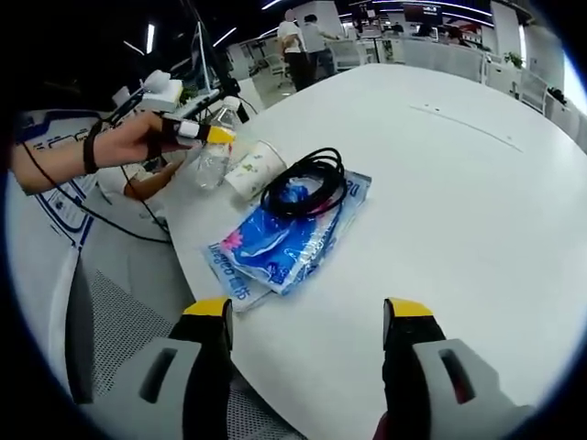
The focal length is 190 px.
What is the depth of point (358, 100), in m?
0.443
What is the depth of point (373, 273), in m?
0.175
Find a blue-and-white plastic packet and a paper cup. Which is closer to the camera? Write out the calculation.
Blue-and-white plastic packet: pixel (270, 254), depth ~ 19.8 cm
Paper cup: pixel (261, 165), depth ~ 26.9 cm
Compare the depths: 19.8 < 26.9
Closer to the camera: blue-and-white plastic packet
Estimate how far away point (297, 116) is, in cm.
46.2
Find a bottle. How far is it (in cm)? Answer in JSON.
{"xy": [215, 156], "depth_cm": 29.7}
